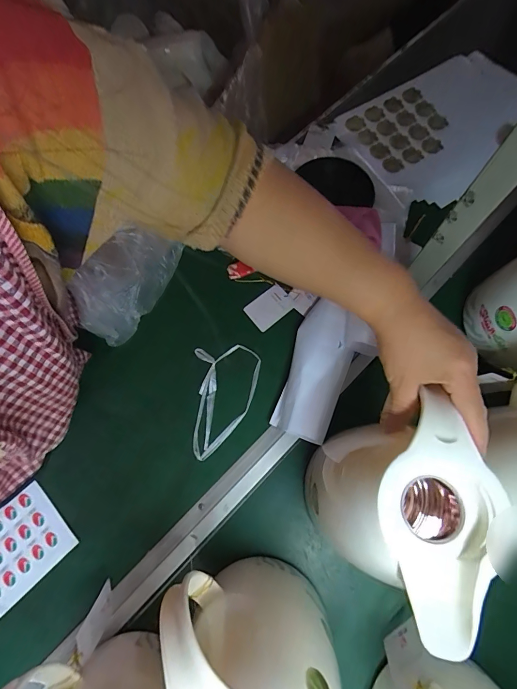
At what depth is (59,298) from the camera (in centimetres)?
29.0

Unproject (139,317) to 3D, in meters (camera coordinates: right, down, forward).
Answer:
(-0.173, -0.039, 0.515)

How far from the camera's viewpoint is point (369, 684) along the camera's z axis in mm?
427

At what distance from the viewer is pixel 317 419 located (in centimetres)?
46.1

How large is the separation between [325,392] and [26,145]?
1.288 ft

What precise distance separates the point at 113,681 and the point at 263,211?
18.58 inches

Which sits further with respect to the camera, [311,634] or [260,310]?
[260,310]

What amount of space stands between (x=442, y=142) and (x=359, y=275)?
1.771ft

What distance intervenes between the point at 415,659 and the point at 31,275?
51.8 centimetres

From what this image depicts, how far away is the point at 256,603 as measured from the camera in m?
0.37

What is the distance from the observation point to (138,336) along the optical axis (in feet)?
1.75

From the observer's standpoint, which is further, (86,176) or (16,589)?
(16,589)

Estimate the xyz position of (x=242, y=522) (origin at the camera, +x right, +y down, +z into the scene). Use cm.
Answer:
(-2.2, 25.0, 49.8)

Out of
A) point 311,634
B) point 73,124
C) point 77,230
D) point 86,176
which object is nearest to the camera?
point 73,124

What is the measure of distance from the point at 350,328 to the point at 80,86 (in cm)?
40.6

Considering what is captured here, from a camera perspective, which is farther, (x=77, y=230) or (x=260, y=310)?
(x=260, y=310)

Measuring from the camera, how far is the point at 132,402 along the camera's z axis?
51.2 cm

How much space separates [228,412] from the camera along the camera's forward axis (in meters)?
0.51

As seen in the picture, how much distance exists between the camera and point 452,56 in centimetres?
68.7

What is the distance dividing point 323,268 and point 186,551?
0.40m

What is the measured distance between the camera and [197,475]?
490 mm

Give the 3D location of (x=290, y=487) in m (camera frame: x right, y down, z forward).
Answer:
(0.044, 0.197, 0.489)

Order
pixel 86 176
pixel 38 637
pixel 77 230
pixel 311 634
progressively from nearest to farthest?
pixel 86 176 → pixel 77 230 → pixel 311 634 → pixel 38 637
